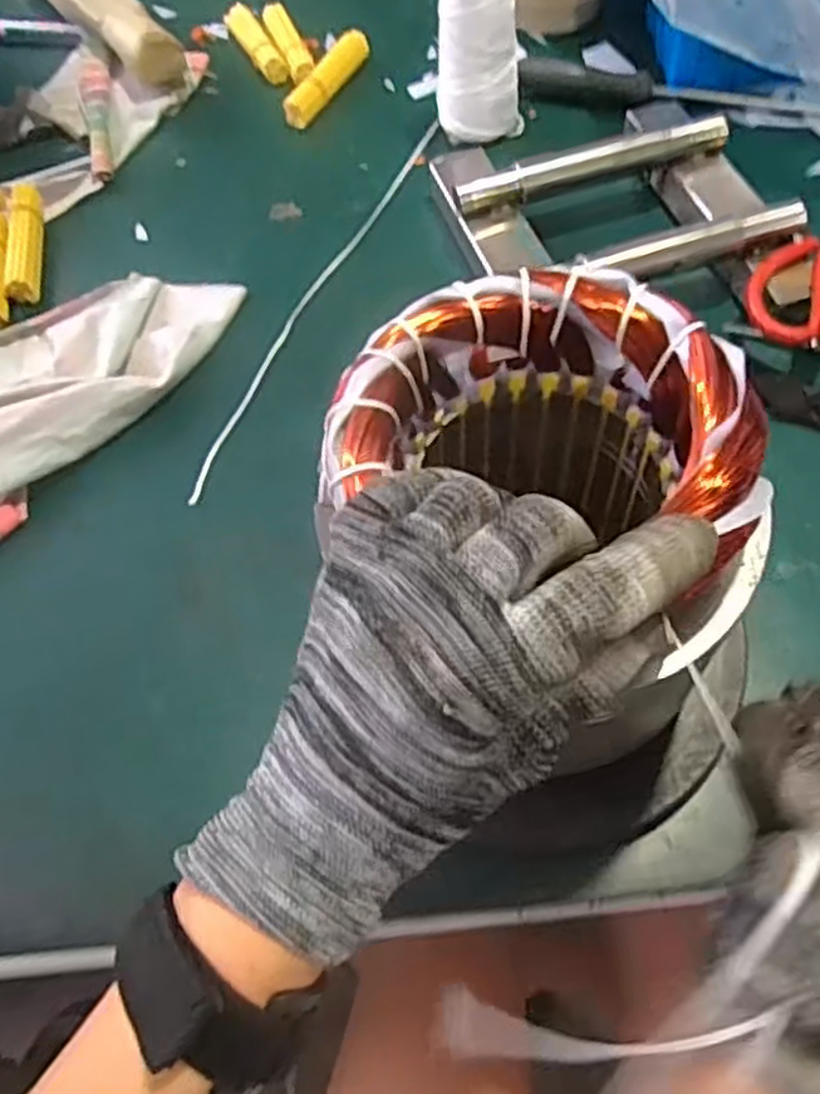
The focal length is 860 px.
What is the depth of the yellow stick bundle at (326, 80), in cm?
65.2
